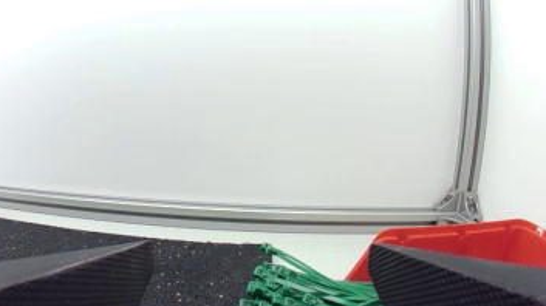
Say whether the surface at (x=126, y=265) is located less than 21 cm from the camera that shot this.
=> Yes
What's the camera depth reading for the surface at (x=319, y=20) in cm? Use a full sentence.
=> The z-distance from the camera to the surface at (x=319, y=20) is 58.0 cm.
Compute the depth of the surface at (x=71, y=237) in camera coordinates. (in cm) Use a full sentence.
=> From where the picture was taken, the surface at (x=71, y=237) is about 48.6 cm away.
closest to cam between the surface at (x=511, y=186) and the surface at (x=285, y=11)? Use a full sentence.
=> Looking at the surface at (x=511, y=186) and the surface at (x=285, y=11), what sits nearer the lens is the surface at (x=511, y=186).
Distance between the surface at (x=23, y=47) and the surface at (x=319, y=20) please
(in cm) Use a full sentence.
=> The surface at (x=319, y=20) lies at a distance from the surface at (x=23, y=47) of about 59.7 cm.
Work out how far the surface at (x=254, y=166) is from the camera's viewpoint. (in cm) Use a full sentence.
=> The surface at (x=254, y=166) sits 62.9 cm from the camera.
